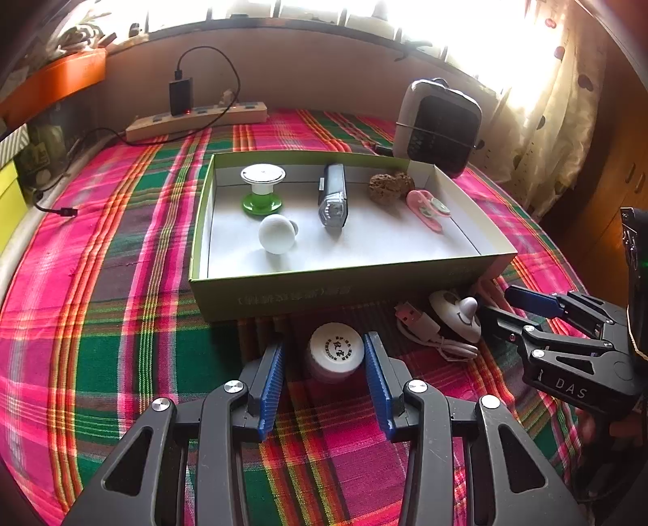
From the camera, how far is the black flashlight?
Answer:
The camera is 6.9 inches from the black flashlight.
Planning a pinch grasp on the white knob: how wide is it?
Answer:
That'd be about 1.0 inches.
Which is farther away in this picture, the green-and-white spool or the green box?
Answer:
The green-and-white spool.
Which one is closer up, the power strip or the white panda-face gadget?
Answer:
Pretty sure it's the white panda-face gadget.
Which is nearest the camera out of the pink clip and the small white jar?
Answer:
Should be the small white jar.
